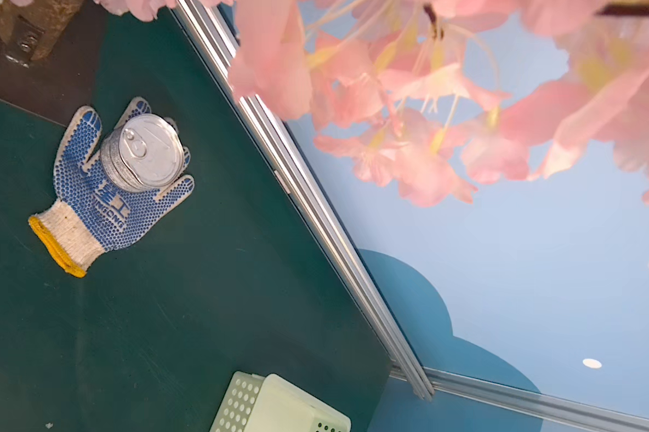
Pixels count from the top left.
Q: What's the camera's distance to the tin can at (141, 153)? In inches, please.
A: 15.7 inches
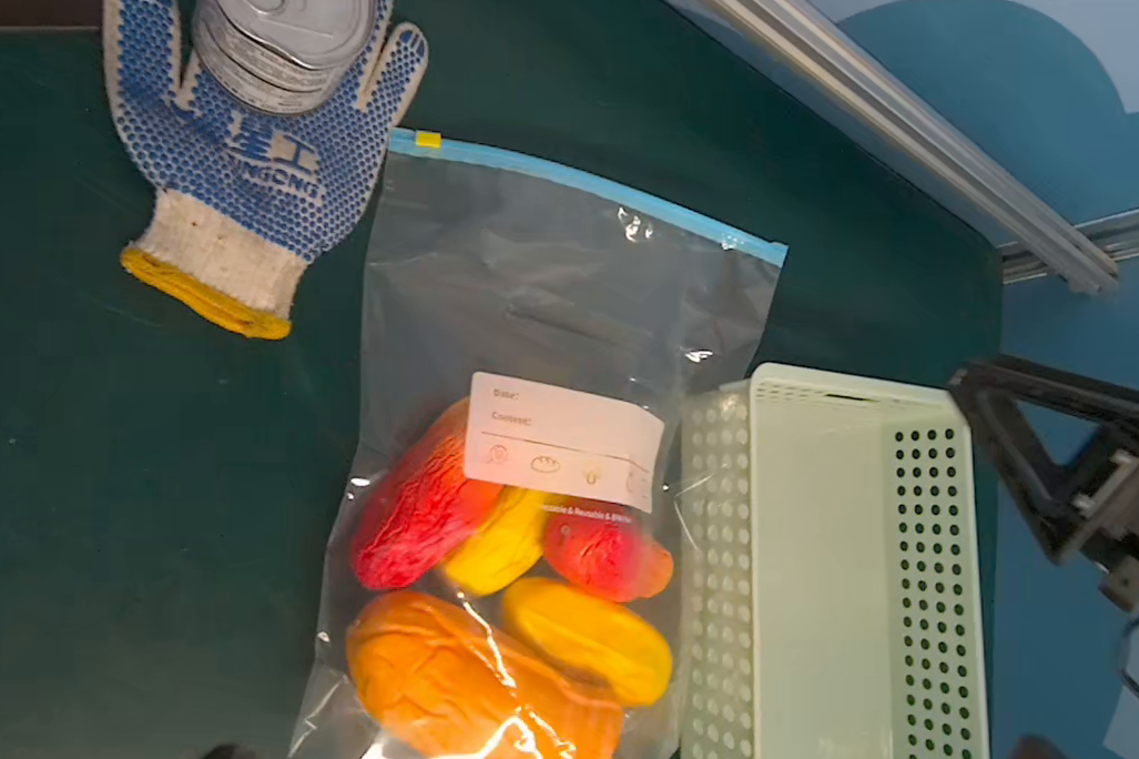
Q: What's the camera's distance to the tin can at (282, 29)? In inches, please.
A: 13.2 inches
